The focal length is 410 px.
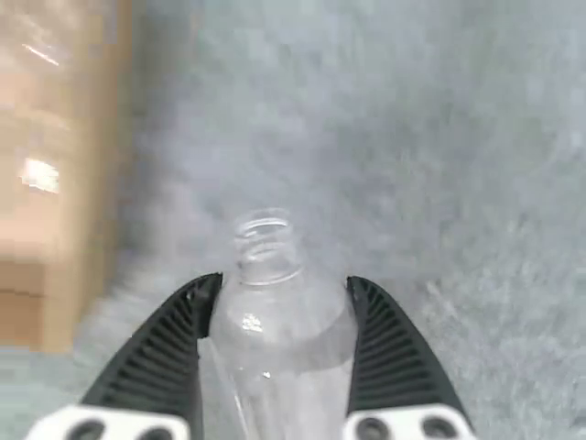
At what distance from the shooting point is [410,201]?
24.5cm

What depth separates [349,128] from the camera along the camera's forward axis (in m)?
0.234

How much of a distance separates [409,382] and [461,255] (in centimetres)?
17.8

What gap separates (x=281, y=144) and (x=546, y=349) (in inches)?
8.36

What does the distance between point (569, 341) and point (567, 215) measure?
0.270 feet

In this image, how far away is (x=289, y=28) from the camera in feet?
0.731

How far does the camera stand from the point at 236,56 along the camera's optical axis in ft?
0.728

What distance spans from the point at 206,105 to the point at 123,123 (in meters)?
0.045

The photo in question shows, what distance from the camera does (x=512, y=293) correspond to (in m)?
0.259

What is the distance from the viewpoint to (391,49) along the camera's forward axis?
0.758 ft

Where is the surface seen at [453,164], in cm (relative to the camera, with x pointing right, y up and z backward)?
(9.0, 3.4, -24.6)

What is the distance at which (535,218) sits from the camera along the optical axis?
25.5 centimetres

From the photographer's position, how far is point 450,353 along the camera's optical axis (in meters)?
0.257

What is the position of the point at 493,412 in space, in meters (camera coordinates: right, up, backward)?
(0.122, -0.121, -0.263)

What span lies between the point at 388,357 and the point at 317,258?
0.474 ft

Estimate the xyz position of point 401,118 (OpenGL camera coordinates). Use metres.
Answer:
(0.057, 0.059, -0.237)

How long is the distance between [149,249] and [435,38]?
0.199m

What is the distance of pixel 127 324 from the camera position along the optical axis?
0.231m
